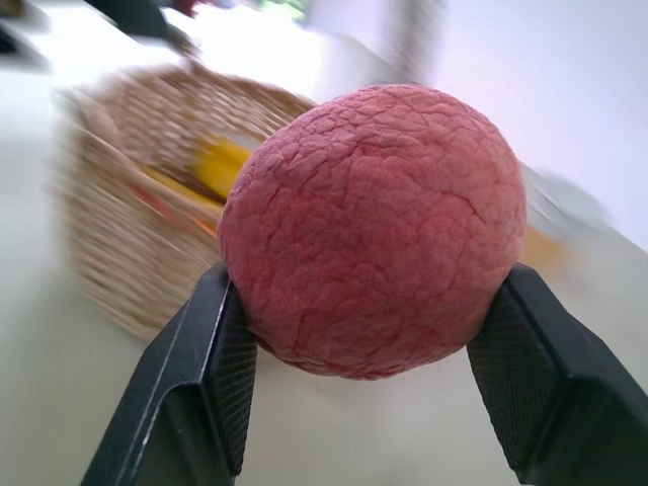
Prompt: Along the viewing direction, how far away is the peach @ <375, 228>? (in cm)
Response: 6.7 centimetres.

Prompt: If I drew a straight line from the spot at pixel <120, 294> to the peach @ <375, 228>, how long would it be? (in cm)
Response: Looks like 17.6 centimetres.

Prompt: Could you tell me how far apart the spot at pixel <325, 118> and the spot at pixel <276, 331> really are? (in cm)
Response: Somewhere around 4.2 centimetres.

